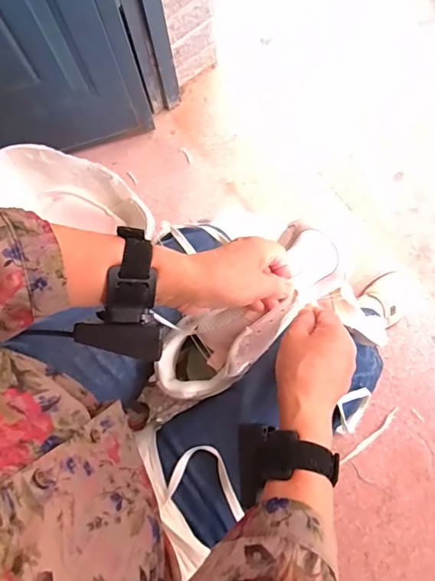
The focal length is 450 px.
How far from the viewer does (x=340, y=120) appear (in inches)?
43.45

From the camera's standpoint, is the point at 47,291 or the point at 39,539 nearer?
the point at 39,539

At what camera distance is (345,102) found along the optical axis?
3.683ft

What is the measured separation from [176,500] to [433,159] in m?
0.988

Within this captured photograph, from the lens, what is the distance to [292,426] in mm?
344

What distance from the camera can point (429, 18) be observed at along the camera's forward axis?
3.938ft

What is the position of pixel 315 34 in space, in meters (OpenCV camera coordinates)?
(0.260, -0.683, 1.201)

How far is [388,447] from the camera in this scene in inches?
34.09

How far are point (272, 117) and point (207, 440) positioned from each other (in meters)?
0.864

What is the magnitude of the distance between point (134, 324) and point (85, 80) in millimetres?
670

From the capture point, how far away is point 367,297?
0.873 m

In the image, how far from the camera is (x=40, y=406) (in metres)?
0.352

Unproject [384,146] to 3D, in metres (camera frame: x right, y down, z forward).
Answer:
(0.402, -0.349, 1.088)

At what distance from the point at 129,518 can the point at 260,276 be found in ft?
0.685

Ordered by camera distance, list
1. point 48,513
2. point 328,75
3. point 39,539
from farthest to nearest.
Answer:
point 328,75 > point 48,513 > point 39,539

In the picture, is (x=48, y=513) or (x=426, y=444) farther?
(x=426, y=444)

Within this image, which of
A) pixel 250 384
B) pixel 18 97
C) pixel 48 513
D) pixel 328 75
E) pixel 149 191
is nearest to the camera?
pixel 48 513

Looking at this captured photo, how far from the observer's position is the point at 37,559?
0.787 ft

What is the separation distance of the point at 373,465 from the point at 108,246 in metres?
0.751

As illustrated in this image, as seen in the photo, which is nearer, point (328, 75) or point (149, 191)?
point (149, 191)

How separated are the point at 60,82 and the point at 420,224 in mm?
795

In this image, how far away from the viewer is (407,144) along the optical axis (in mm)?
1091

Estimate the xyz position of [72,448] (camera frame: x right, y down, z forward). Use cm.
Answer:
(-11.2, 12.1, 34.7)
